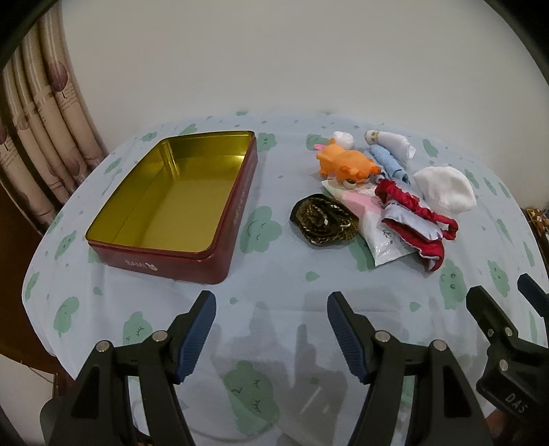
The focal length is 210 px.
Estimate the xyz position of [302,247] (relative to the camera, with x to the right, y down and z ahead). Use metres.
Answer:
(0.033, 0.013, 0.222)

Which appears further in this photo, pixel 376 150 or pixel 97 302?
pixel 376 150

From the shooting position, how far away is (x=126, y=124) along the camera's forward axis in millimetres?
514

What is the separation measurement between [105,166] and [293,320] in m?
0.535

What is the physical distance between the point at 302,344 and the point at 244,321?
54 millimetres

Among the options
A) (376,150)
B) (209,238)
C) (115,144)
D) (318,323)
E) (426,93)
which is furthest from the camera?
(115,144)

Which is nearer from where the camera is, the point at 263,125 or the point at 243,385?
the point at 243,385

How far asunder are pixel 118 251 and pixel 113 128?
67.0cm

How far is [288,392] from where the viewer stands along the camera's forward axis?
0.133 meters

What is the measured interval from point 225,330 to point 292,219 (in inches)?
5.44

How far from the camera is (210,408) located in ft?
0.404

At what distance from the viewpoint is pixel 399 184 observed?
21.6 cm

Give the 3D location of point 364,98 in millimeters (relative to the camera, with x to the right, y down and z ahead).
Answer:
(221, -323, 386)

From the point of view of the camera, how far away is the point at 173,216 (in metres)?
0.262

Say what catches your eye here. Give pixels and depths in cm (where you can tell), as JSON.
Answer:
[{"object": "orange plush toy", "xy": [347, 161], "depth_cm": 23.4}, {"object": "blue rolled cloth", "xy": [388, 161], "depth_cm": 24.5}, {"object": "dark braided band", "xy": [323, 221]}, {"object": "white packet", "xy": [388, 244], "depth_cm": 19.5}, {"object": "red satin pouch", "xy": [419, 220], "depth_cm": 17.9}, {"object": "open red tin", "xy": [237, 206]}]

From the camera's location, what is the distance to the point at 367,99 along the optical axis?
386mm

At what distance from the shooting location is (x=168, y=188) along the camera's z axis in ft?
0.991

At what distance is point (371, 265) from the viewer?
0.203 meters
